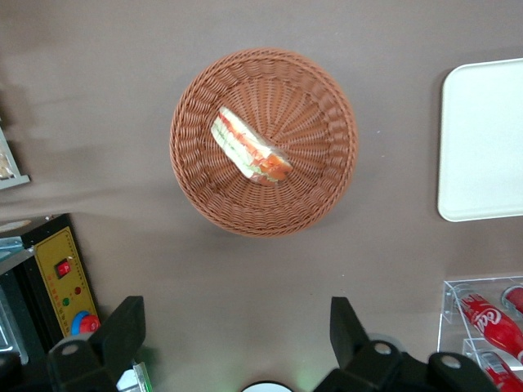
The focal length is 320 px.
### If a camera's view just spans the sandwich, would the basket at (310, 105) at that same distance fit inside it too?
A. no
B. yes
A

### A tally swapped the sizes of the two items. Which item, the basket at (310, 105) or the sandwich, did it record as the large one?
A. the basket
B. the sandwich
B

